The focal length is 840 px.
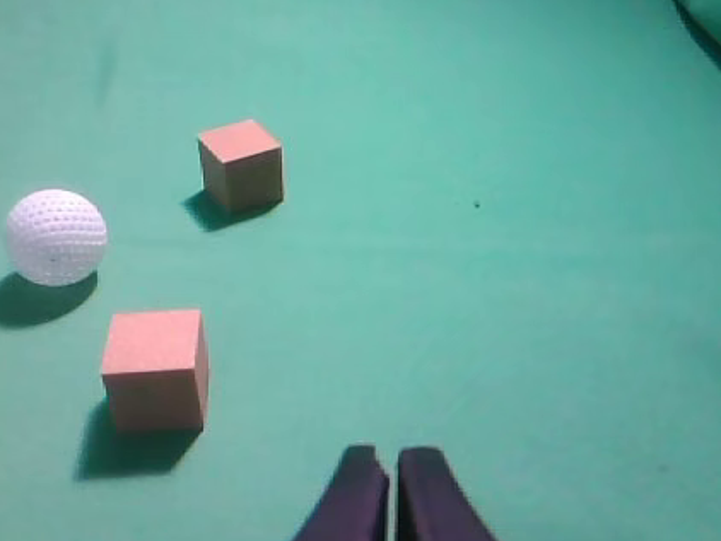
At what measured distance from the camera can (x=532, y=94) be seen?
0.494 meters

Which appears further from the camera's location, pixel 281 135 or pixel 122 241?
pixel 281 135

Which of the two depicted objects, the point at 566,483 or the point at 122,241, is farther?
the point at 122,241

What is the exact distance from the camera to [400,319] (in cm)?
33.6

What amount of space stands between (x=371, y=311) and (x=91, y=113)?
22.7 centimetres

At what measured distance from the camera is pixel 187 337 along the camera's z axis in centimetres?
27.4

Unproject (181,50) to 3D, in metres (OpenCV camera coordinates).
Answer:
(-0.114, -0.141, 0.540)

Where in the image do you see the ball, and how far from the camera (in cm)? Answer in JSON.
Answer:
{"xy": [57, 236], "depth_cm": 33.0}

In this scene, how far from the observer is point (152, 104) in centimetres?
48.1

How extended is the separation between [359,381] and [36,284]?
0.476 ft

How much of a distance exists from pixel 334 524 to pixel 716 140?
42.2 centimetres

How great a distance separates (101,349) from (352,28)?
328mm

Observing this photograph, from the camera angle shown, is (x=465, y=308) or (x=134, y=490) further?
(x=465, y=308)

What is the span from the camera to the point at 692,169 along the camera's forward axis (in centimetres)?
42.8

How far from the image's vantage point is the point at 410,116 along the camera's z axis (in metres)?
0.472

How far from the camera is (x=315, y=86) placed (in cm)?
50.3

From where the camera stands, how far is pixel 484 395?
304mm

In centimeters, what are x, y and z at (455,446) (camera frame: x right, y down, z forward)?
(3.2, 6.0, 28.6)
